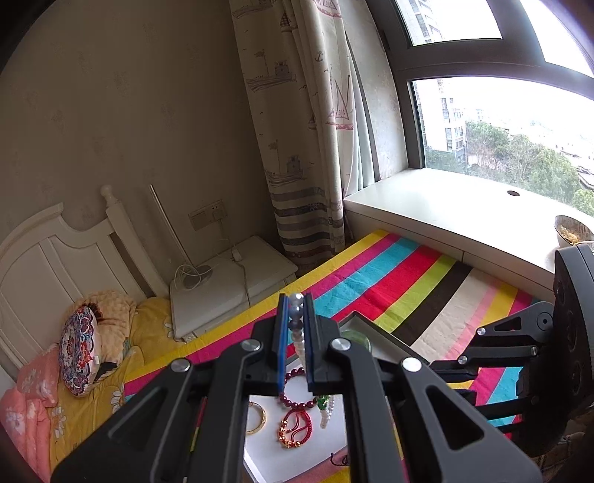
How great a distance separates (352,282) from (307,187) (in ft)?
1.511

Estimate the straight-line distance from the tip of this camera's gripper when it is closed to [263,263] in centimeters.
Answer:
80.3

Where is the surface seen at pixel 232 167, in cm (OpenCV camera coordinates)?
(-30.0, -36.3, 100.8)

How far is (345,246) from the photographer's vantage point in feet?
2.495

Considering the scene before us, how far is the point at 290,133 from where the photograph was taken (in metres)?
0.754

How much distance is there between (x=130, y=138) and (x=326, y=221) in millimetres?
924

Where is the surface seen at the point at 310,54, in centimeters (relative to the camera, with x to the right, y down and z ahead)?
(3.7, -49.0, 44.0)

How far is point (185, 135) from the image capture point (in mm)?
846

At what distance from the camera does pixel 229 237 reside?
1110 millimetres

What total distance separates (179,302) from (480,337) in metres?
0.963

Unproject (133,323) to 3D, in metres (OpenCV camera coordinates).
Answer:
(-0.700, 0.339, 0.760)

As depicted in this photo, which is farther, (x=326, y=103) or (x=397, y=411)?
(x=326, y=103)

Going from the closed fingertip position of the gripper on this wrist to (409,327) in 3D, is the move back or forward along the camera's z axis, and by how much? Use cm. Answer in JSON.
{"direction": "forward", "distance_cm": 22.1}

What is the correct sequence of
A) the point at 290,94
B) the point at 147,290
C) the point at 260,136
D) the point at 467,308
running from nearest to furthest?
the point at 467,308 → the point at 290,94 → the point at 260,136 → the point at 147,290

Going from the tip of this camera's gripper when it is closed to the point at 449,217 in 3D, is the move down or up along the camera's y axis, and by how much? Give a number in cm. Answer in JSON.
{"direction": "up", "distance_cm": 10.1}

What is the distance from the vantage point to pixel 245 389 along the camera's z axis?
0.065m

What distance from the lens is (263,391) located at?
0.065 m

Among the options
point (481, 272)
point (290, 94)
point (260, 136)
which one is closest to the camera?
point (481, 272)

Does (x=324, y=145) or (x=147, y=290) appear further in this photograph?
(x=147, y=290)

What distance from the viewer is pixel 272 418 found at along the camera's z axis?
0.896ft

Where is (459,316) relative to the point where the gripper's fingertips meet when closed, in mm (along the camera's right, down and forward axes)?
(299, 96, 195)

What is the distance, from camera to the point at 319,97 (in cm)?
49.8

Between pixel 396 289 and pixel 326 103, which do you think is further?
pixel 326 103

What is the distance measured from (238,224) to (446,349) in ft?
3.352

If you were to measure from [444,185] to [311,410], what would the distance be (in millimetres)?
746

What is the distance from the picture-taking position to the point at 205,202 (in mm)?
992

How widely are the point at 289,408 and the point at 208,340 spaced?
0.246 meters
